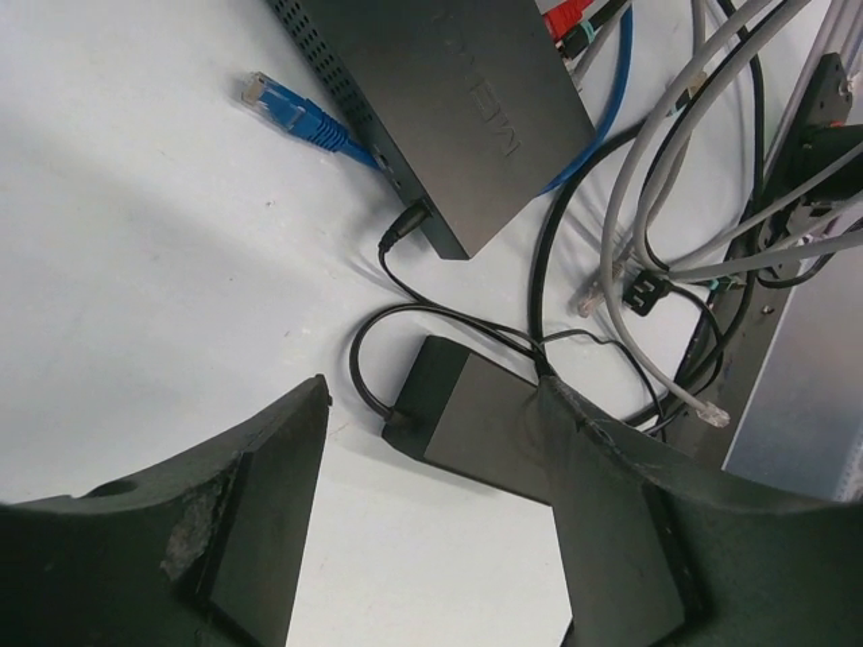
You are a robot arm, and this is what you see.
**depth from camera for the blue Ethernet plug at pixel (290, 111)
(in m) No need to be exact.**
0.20 metres.

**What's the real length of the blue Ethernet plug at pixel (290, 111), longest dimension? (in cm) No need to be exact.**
6 centimetres.

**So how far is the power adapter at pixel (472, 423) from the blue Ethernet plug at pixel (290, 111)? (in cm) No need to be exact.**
16 centimetres.

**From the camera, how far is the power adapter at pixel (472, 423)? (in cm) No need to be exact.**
25 centimetres.

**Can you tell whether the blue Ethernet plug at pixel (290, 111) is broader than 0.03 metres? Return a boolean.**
False

